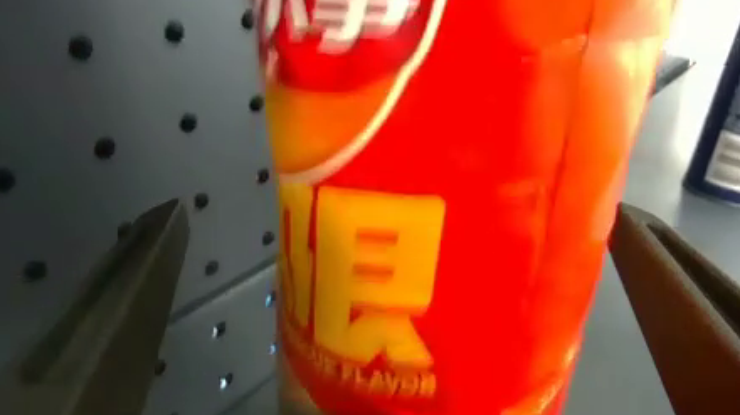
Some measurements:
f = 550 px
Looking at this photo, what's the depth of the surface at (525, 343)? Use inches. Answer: 3.2 inches
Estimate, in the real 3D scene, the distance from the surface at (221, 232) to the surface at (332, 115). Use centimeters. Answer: 12.2 centimeters
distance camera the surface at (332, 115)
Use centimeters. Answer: 6.9 centimeters
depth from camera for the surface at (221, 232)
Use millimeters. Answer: 182 millimeters
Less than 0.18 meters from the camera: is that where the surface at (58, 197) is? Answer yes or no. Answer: yes
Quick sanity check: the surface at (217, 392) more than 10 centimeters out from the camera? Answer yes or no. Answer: yes
